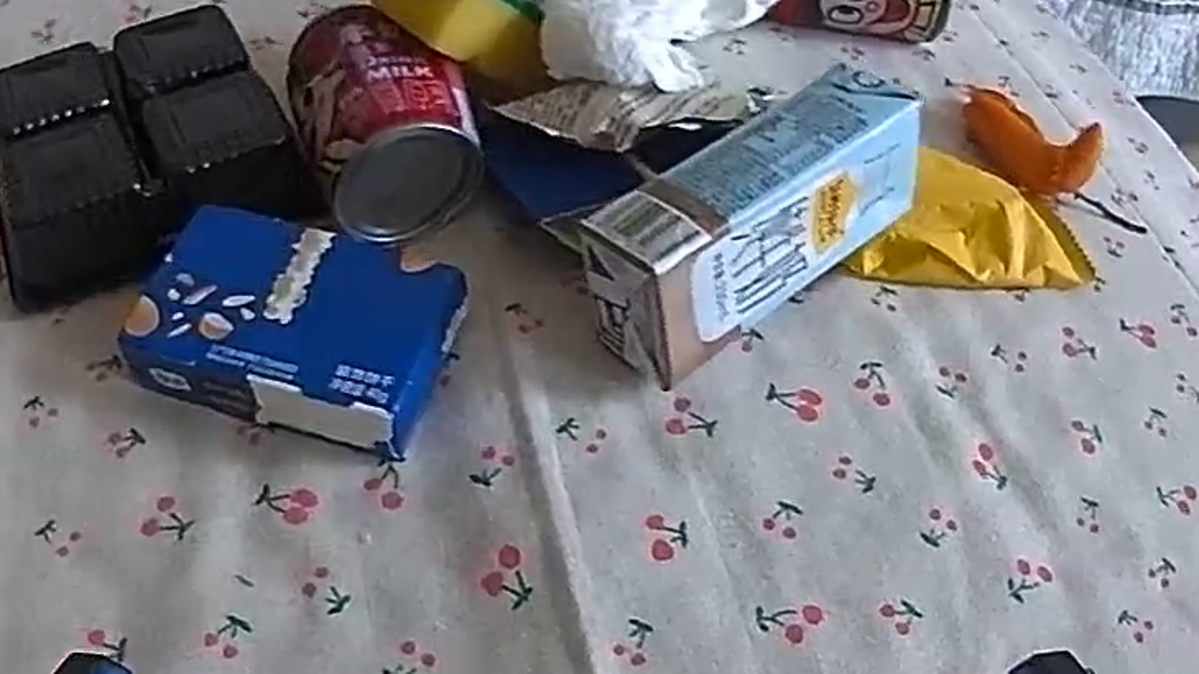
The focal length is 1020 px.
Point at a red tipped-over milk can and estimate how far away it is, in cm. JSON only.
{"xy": [393, 122], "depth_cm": 30.0}
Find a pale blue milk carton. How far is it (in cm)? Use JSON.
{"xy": [752, 221], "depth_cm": 28.8}
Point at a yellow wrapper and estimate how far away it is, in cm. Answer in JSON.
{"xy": [974, 237], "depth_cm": 36.0}
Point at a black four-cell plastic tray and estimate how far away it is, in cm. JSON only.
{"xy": [127, 147], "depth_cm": 31.0}
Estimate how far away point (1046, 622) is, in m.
0.273
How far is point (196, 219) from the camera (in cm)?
30.3
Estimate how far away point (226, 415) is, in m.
0.289
